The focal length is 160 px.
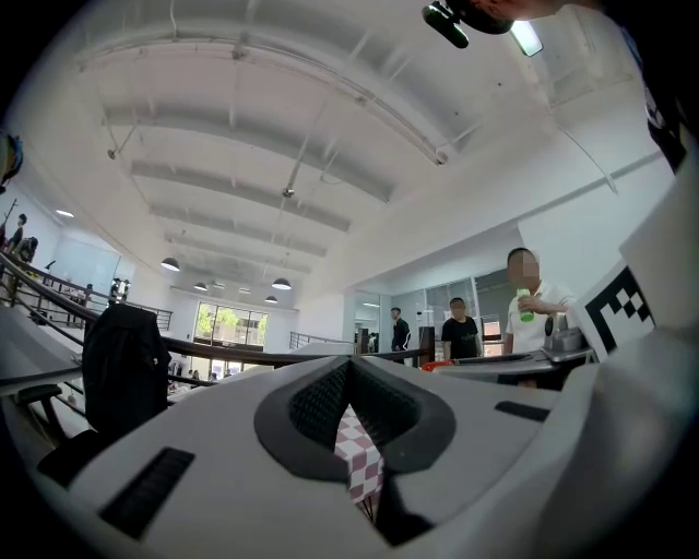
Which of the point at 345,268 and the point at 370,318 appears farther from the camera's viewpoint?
the point at 370,318

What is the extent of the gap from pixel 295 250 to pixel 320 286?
1.44 meters

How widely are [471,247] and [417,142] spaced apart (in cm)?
158.8

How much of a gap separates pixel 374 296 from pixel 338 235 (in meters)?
2.19

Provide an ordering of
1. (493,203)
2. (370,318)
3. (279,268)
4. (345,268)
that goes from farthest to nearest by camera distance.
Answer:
(279,268)
(370,318)
(345,268)
(493,203)

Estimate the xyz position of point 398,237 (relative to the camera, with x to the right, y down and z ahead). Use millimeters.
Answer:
(841, -706, 2752)

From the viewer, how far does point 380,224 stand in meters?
3.28

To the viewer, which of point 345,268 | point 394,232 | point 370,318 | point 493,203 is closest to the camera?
point 493,203

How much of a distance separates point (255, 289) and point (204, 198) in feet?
14.41

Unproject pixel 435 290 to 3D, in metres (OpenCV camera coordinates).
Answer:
(2.291, 0.347, 4.117)

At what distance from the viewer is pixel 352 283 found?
12.304 ft

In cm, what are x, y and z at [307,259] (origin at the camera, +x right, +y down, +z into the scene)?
(-155.7, -69.4, 595.3)

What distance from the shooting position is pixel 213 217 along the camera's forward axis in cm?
383.4

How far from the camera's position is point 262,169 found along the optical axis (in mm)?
2636

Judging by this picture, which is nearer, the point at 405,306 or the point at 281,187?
the point at 281,187

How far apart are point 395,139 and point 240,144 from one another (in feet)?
7.65

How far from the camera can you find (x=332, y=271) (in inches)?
187.78

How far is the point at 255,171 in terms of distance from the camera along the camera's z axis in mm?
2668

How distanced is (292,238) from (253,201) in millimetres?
1820

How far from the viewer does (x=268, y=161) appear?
246.2cm

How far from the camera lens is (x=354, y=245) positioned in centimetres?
403.6

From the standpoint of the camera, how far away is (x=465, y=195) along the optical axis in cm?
175.1
